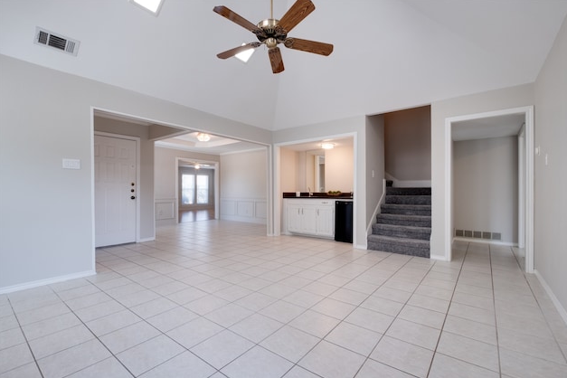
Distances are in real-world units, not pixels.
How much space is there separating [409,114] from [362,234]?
3744 millimetres

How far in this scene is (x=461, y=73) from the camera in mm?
3609

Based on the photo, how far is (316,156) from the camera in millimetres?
7719

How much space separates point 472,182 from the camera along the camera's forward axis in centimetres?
563

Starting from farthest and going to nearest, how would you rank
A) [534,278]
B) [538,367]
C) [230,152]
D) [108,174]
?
[230,152] > [108,174] > [534,278] > [538,367]

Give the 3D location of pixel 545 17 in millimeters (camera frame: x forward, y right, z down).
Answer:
(2424, 2472, -1615)

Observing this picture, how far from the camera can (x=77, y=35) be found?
117 inches

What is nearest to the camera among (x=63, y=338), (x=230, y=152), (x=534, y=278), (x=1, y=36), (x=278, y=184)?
(x=63, y=338)

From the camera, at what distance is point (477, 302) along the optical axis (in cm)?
256

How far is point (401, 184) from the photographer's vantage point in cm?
677

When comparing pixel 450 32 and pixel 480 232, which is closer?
pixel 450 32

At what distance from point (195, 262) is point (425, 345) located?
323 centimetres

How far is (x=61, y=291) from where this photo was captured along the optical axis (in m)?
2.91

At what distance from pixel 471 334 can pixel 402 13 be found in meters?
3.53

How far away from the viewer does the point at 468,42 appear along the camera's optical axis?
3.19 metres

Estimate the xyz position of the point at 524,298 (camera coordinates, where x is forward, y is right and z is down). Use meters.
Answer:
(2.63, 2.46, 1.13)

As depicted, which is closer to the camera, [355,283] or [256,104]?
[355,283]

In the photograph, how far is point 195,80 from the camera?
4179 millimetres

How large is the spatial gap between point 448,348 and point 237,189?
843 cm

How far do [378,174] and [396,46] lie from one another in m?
2.67

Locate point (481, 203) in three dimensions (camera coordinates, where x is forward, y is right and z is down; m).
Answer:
(5.52, 4.25, 0.32)

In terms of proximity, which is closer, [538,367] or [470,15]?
[538,367]

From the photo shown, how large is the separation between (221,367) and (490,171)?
6275 millimetres
